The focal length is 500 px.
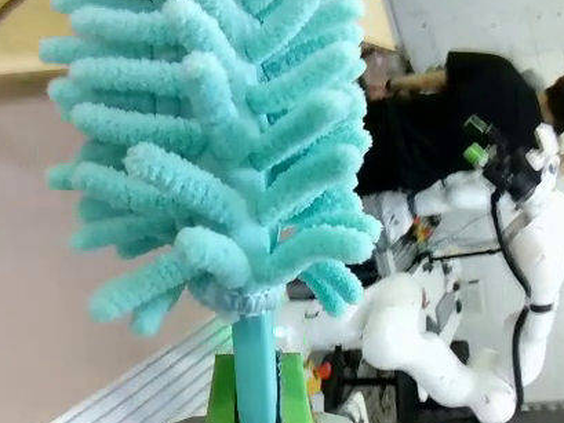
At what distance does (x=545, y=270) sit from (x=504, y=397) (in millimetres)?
310

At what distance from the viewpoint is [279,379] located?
4.89 inches

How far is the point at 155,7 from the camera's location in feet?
0.33

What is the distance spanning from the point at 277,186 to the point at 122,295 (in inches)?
1.51

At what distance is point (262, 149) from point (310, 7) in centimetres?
3.2

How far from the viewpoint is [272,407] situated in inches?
4.41

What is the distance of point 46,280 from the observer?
0.59 metres

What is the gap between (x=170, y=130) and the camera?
0.322 feet

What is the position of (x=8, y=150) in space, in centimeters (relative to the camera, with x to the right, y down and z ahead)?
(-35.0, -8.8, 57.7)

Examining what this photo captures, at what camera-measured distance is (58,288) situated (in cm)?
60.4

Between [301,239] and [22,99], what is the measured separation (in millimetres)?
644

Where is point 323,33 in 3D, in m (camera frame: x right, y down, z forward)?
(0.009, -0.039, 0.105)

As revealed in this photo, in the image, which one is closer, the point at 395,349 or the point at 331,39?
the point at 331,39

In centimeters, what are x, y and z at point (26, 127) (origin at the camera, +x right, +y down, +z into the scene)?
(-34.2, -12.3, 61.0)

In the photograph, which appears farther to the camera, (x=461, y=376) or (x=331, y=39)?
(x=461, y=376)

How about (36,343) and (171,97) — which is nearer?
(171,97)

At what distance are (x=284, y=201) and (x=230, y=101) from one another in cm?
2.3

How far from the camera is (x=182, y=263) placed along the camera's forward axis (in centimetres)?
9.5

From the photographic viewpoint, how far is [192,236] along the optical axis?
0.09m

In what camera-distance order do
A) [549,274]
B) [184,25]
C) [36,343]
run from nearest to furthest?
[184,25]
[36,343]
[549,274]

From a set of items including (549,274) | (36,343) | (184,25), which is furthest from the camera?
(549,274)

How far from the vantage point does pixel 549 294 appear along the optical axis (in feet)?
3.02

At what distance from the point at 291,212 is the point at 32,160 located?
60.1 centimetres
